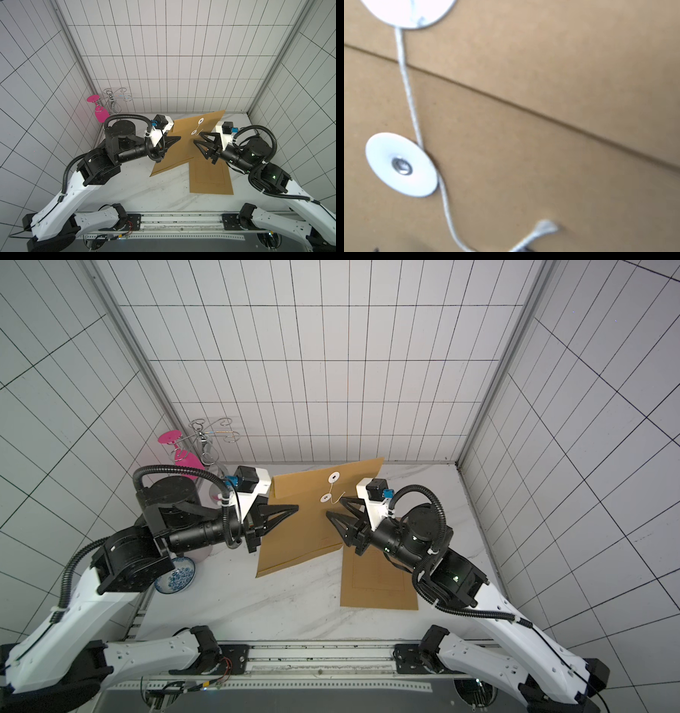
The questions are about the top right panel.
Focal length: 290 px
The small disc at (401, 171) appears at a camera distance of 95mm.
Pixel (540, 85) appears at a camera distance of 66mm.
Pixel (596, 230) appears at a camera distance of 86mm.
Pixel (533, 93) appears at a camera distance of 67mm.
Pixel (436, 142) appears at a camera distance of 85mm.
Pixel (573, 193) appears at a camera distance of 81mm.
